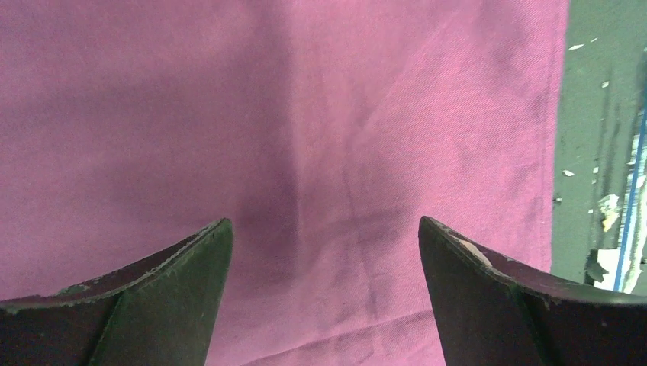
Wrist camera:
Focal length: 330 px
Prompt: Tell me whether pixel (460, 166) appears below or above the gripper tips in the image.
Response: Above.

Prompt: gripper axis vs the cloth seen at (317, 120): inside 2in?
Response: Yes.

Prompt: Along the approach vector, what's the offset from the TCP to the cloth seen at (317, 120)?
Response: 30mm.

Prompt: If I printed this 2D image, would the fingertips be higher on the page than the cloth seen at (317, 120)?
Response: No.

